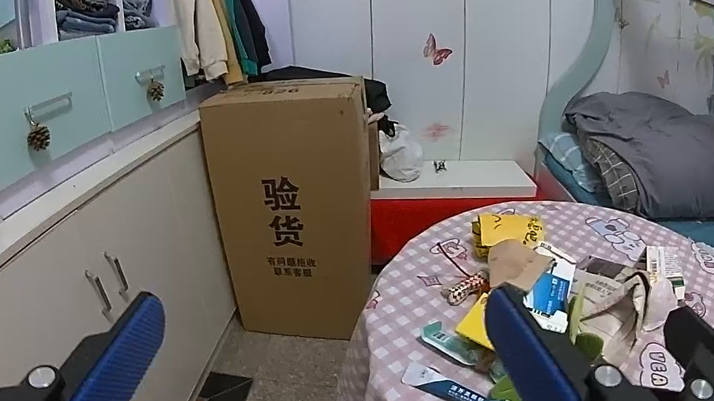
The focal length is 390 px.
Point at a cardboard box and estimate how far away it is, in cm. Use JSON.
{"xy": [286, 146], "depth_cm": 101.5}
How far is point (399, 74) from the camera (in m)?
1.570
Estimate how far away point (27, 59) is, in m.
0.550
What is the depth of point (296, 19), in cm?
154.1
